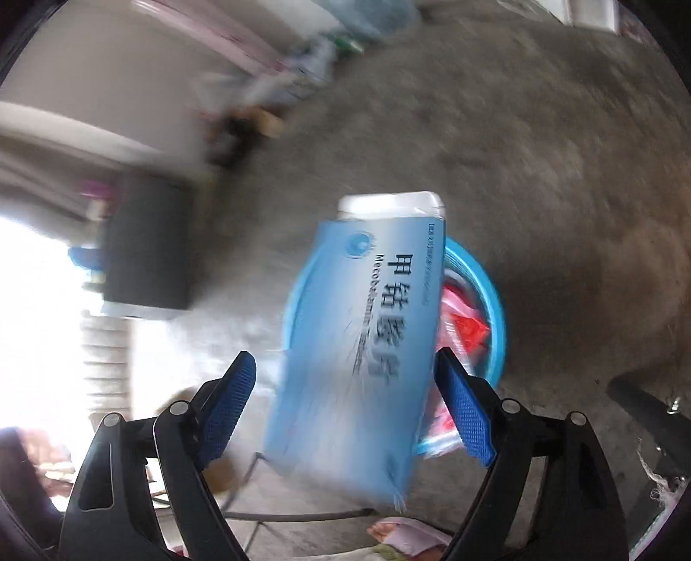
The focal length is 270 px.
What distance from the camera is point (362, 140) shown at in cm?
57.5

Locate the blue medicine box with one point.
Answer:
(362, 345)

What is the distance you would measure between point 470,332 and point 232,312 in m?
0.711

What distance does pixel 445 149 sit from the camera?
1.491ft

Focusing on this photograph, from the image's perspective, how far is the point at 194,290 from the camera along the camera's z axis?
0.954 m

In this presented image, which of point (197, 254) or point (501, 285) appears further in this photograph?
point (197, 254)

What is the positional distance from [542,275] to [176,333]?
1299mm

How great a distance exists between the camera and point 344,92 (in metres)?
0.641

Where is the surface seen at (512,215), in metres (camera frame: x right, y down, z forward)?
(0.287, -0.118, 0.375)

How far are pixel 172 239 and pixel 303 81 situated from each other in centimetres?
80.2

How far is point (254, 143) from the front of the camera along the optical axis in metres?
0.871

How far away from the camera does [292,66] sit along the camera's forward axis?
670 millimetres

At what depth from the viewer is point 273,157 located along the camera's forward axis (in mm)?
773

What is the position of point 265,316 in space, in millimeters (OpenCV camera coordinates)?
(-203, 82, 677)

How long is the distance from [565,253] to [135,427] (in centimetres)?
51.0

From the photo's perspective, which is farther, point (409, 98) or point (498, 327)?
point (409, 98)

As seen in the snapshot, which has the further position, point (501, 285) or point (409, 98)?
point (409, 98)

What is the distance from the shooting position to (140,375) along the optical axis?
4.804 feet
